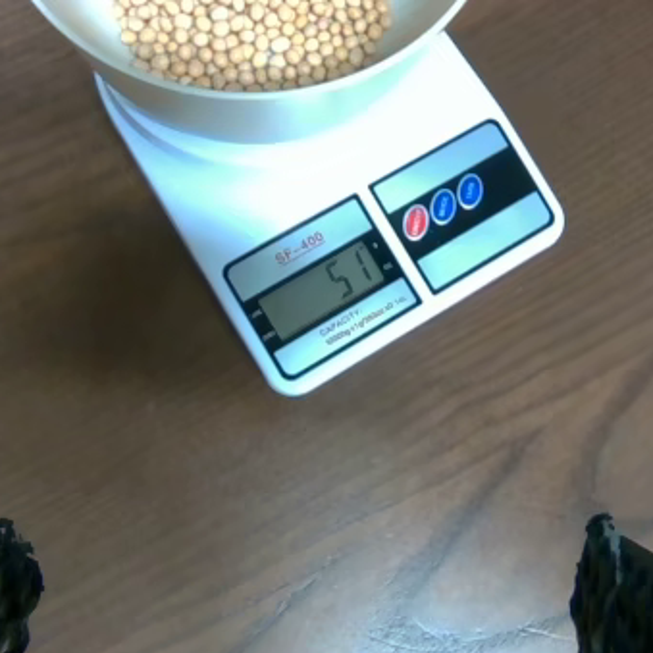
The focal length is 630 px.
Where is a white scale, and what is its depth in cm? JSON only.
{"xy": [351, 224], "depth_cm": 27.1}
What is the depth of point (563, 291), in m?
0.292
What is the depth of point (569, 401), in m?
0.282
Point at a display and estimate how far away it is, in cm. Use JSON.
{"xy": [347, 276], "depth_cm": 26.9}
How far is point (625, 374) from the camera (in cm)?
28.6
